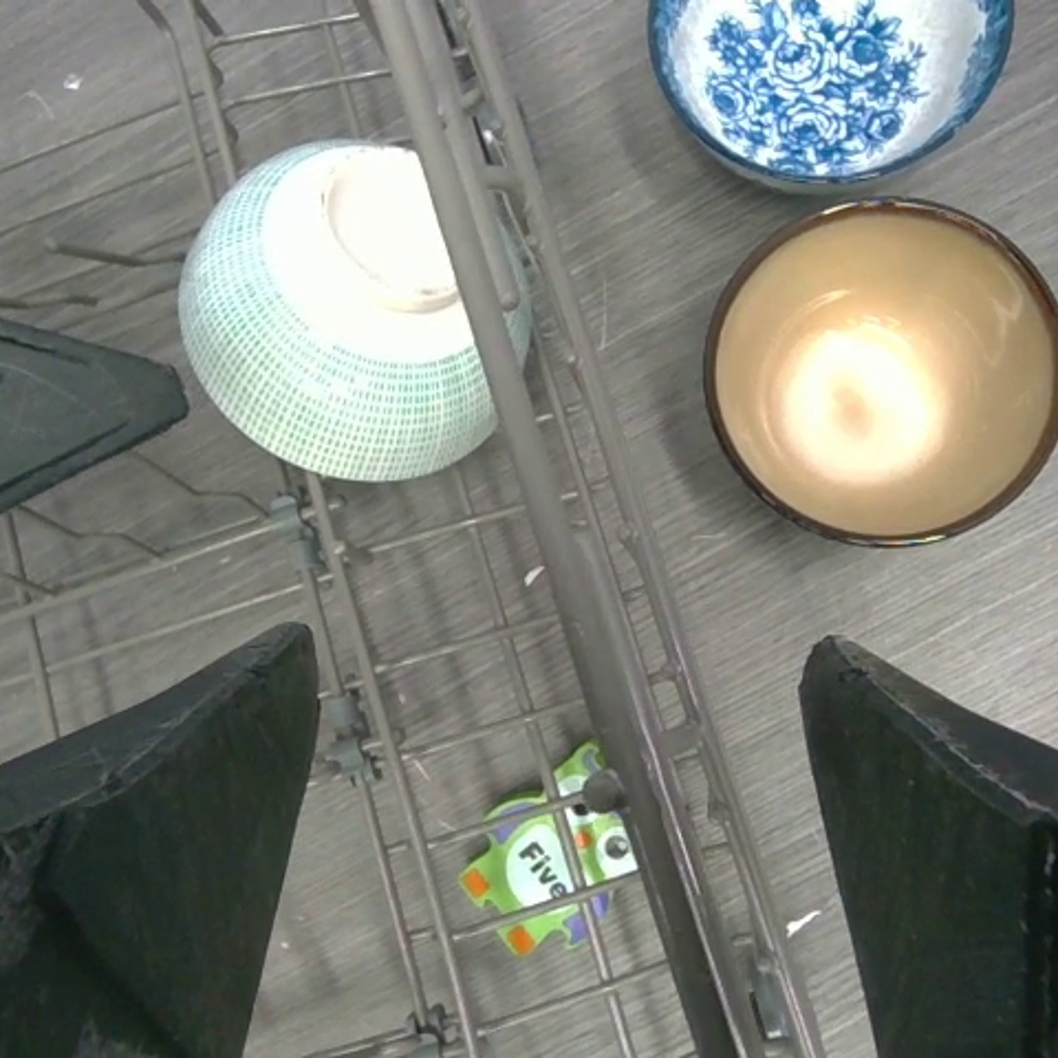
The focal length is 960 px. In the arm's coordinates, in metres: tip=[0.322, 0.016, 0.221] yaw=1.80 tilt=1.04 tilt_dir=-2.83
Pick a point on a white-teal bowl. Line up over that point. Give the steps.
White-teal bowl: at (325, 329)
Where the gripper would land: (647, 676)
Error right in the image ≈ -0.078 m
Error up in the image ≈ 0.092 m
Image right, in the arm's axes = (cos(yaw), sin(yaw)) = (cos(1.80), sin(1.80)) = (-0.227, 0.974)
Image up, in the arm's axes = (-sin(yaw), cos(yaw)) = (-0.974, -0.227)
Move = error right × image right + error up × image up = -0.078 × (-0.227, 0.974) + 0.092 × (-0.974, -0.227) = (-0.072, -0.097) m
Target = tip + move = (0.322, 0.016) + (-0.072, -0.097) = (0.250, -0.081) m
Length of the move = √((-0.072)² + (-0.097)²) = 0.121 m
Lined up already (within 0.02 m)? 0.121 ≥ 0.02, so no
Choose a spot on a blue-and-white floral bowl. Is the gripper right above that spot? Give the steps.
Blue-and-white floral bowl: at (818, 89)
Where the gripper would land: (647, 676)
Error right in the image ≈ 0.070 m
Error up in the image ≈ 0.219 m
Image right, in the arm's axes = (cos(yaw), sin(yaw)) = (cos(1.80), sin(1.80)) = (-0.227, 0.974)
Image up, in the arm's axes = (-sin(yaw), cos(yaw)) = (-0.974, -0.227)
Move = error right × image right + error up × image up = 0.070 × (-0.227, 0.974) + 0.219 × (-0.974, -0.227) = (-0.229, 0.018) m
Target = tip + move = (0.322, 0.016) + (-0.229, 0.018) = (0.093, 0.034) m
Length of the move = √((-0.229)² + 0.018²) = 0.230 m
Lined up (within 0.02 m)? 0.230 ≥ 0.02, so no
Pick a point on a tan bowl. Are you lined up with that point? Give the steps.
Tan bowl: at (889, 336)
Where the gripper would land: (647, 676)
Error right in the image ≈ 0.089 m
Error up in the image ≈ 0.119 m
Image right, in the arm's axes = (cos(yaw), sin(yaw)) = (cos(1.80), sin(1.80)) = (-0.227, 0.974)
Image up, in the arm's axes = (-sin(yaw), cos(yaw)) = (-0.974, -0.227)
Move = error right × image right + error up × image up = 0.089 × (-0.227, 0.974) + 0.119 × (-0.974, -0.227) = (-0.136, 0.060) m
Target = tip + move = (0.322, 0.016) + (-0.136, 0.060) = (0.186, 0.076) m
Length of the move = √((-0.136)² + 0.060²) = 0.149 m
Lined up (within 0.02 m)? 0.149 ≥ 0.02, so no
